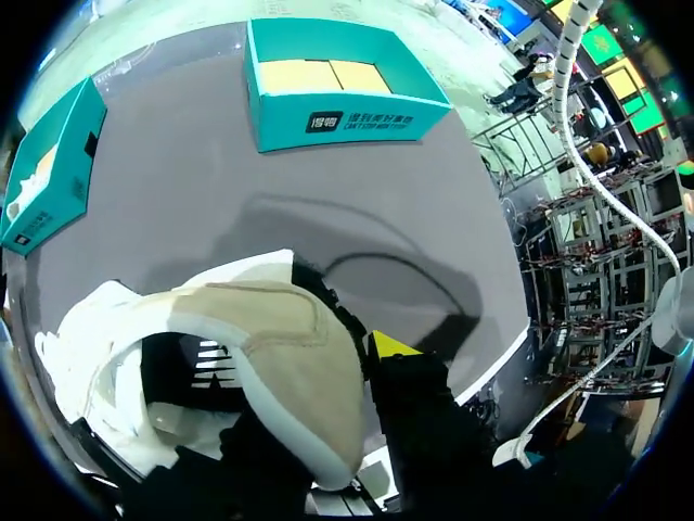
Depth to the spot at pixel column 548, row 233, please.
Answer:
Maybe 84.2 in.
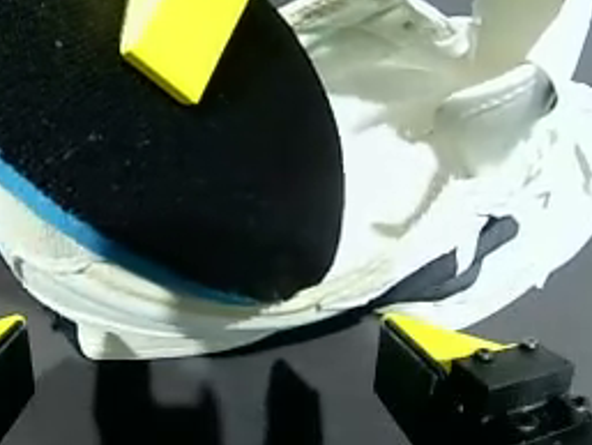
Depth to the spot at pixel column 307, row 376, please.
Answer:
Maybe 8.0 in.
